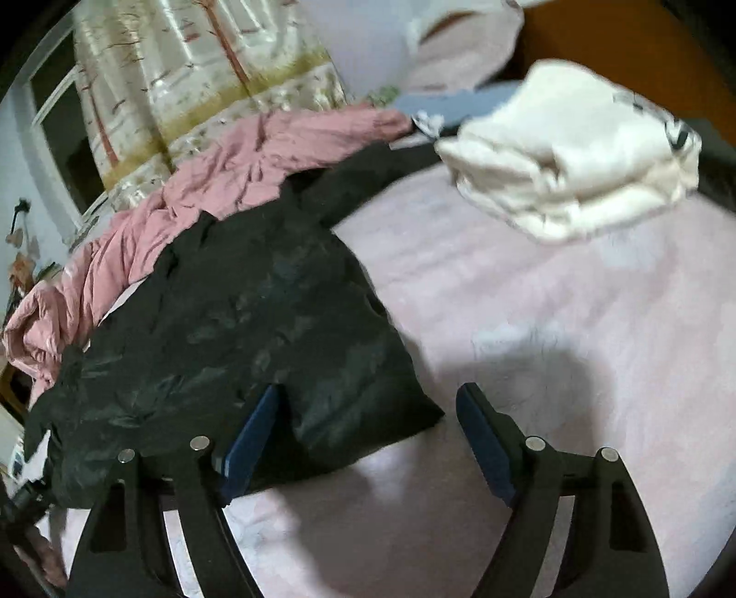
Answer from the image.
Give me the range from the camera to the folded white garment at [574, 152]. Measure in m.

about 0.132 m

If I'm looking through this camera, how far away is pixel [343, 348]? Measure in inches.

about 5.4 in

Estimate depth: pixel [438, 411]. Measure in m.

about 0.116 m

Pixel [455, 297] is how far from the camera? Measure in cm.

about 17.5 cm

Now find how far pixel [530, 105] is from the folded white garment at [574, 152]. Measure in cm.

about 15.9 cm

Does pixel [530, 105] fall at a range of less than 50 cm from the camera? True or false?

true

